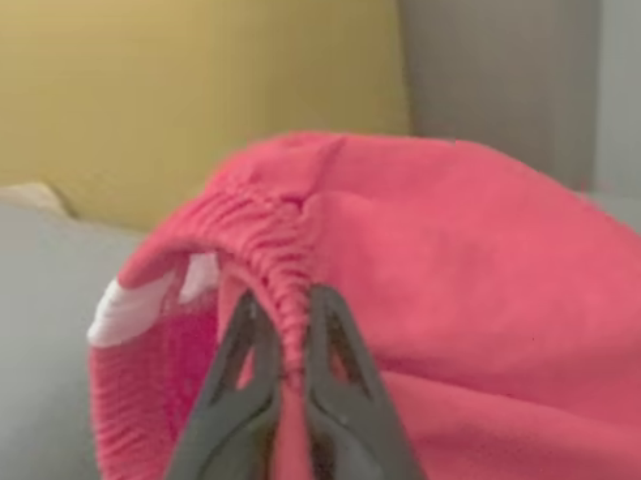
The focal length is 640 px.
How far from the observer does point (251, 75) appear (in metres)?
0.616

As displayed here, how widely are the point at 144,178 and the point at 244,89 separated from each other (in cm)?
20.5

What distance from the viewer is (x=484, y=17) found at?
2.538 ft

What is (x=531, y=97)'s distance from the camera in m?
0.798

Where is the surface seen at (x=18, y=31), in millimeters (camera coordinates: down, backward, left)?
(-252, -752, 364)

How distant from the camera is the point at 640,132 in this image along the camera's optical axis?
92.3 cm

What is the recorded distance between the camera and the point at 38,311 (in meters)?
0.614

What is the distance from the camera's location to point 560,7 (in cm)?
74.5

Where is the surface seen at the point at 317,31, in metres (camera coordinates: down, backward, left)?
(-0.210, -0.647, 0.003)

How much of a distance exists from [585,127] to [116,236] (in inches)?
25.41

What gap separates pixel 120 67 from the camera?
2.231ft

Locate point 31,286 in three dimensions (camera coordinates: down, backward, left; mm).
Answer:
(49, -655, 304)

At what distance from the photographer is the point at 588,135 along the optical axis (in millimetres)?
909

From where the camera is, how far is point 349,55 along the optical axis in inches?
27.47
